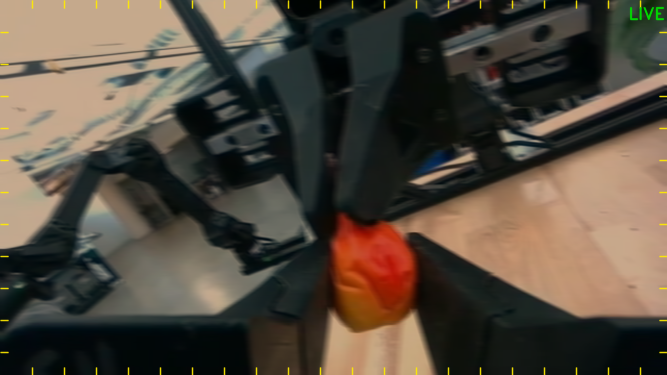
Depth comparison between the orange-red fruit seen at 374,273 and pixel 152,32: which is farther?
pixel 152,32
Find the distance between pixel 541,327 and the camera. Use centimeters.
5
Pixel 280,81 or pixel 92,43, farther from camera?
pixel 92,43
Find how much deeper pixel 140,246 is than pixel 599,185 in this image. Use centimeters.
477
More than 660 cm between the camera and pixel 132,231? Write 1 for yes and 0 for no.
0
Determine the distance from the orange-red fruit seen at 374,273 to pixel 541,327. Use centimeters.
5
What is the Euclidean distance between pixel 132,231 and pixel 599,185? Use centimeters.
585
